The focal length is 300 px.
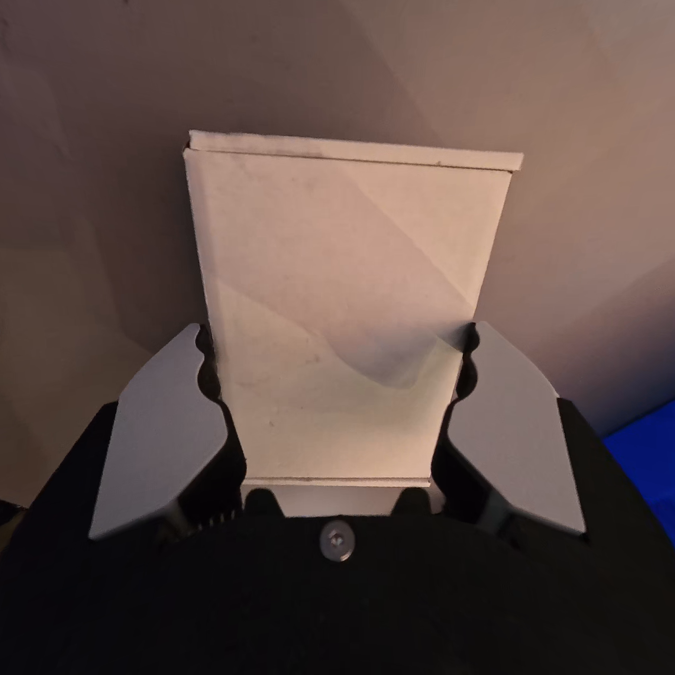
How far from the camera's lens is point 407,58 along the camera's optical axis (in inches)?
4.76

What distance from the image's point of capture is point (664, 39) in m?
0.120

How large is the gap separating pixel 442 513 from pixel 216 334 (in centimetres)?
25.3

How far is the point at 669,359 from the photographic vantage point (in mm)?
195

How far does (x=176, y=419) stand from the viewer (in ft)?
0.257

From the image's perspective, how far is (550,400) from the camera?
8.2 centimetres

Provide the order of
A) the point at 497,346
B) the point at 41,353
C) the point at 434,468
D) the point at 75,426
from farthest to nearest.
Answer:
the point at 75,426 > the point at 41,353 > the point at 497,346 > the point at 434,468

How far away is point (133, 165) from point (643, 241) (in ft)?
0.855

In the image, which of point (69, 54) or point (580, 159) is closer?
point (69, 54)

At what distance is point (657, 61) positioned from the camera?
0.123 metres

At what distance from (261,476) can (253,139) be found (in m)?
0.145

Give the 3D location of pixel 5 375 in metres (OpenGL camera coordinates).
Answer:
(-0.201, -0.023, -0.185)

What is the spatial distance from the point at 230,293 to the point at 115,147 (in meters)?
0.093

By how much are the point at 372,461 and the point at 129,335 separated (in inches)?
6.04

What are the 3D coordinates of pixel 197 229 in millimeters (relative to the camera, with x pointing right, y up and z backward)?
(-47, 36, -101)

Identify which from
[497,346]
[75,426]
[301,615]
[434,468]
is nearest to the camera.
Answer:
[301,615]

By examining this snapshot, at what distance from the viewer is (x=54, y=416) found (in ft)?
0.659

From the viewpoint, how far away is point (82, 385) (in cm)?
19.1

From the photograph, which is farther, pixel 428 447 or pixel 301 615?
pixel 428 447

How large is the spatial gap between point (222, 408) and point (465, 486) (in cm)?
6.3

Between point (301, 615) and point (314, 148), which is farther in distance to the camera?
point (314, 148)

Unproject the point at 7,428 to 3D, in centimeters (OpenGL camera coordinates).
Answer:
(-21.9, -6.0, -20.4)

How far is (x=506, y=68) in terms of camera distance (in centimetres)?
12.3
